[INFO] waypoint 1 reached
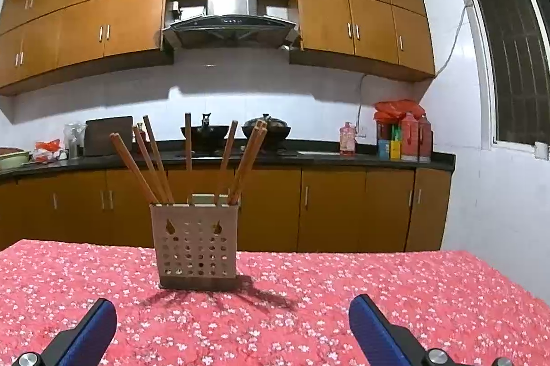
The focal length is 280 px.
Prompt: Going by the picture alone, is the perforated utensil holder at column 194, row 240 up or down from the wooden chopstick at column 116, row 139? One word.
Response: down

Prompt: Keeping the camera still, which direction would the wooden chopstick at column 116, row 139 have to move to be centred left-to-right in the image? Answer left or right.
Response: right

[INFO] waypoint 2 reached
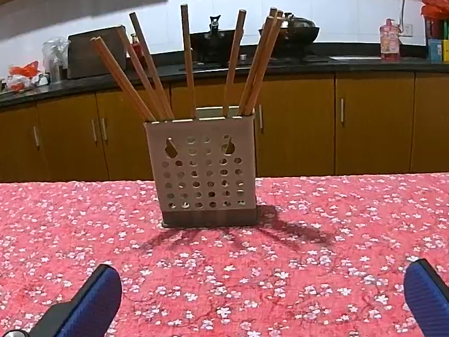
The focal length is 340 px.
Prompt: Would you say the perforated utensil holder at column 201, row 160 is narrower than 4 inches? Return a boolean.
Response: False

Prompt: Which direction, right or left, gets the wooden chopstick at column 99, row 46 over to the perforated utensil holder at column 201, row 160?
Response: right

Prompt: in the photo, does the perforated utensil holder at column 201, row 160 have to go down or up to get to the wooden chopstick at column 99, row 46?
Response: up

